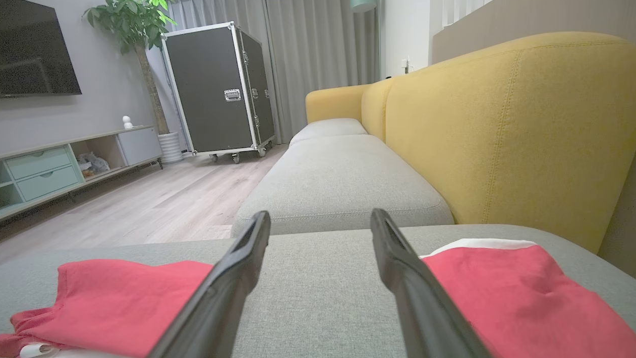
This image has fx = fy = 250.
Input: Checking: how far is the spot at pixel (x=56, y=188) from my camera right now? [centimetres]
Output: It's roughly 170.3 cm from the lens.
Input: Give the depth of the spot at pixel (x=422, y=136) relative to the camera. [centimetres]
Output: The spot at pixel (x=422, y=136) sits about 85.5 cm away.
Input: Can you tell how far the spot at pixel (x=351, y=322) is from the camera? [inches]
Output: Its depth is about 9.1 in.
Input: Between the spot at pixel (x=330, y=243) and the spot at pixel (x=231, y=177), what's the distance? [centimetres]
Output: Straight line: 198.8 cm.
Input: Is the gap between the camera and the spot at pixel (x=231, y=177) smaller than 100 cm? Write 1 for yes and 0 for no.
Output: 0
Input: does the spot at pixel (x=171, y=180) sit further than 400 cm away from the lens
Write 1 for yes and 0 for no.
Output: 0
